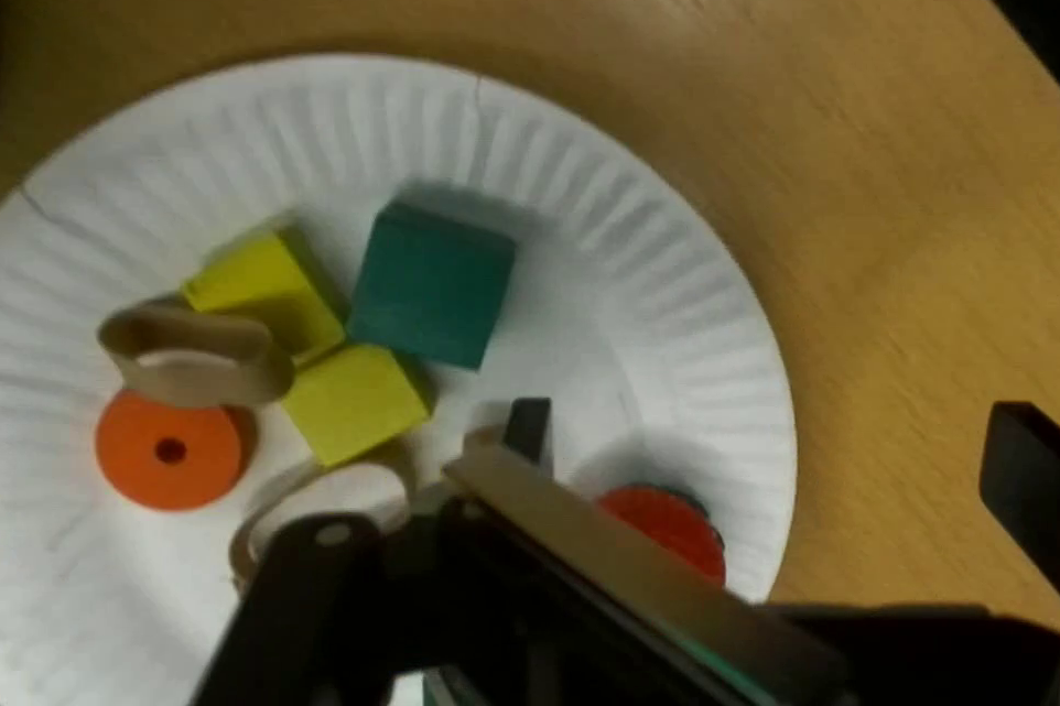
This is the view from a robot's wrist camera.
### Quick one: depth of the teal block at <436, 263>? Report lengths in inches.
7.6 in

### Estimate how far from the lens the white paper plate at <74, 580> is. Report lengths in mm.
216 mm

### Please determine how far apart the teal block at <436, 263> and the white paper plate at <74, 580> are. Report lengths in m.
0.134 m

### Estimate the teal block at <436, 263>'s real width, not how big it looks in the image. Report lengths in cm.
3.4 cm

